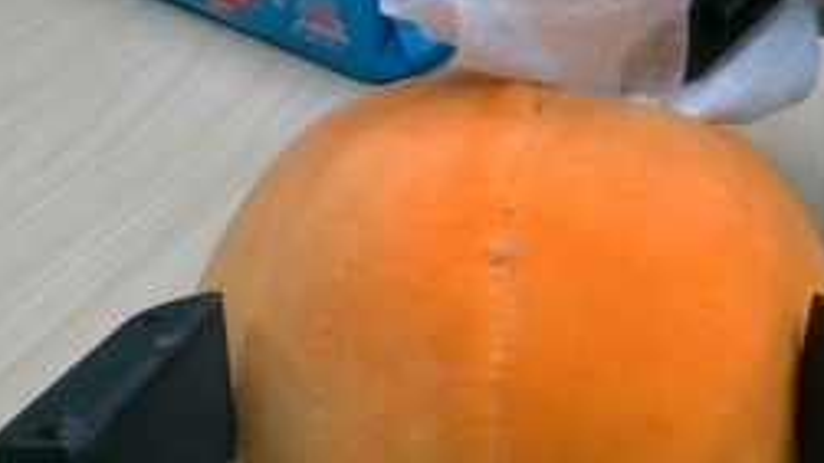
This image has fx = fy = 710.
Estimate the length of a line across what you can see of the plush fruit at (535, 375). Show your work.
Physical size ≈ 7.3 cm
Endpoints: (234, 375), (796, 375)
Size in pixels = 796 - 234 = 562 px
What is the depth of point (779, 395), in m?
0.09
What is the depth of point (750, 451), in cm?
8.5
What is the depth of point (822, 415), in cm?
8.9
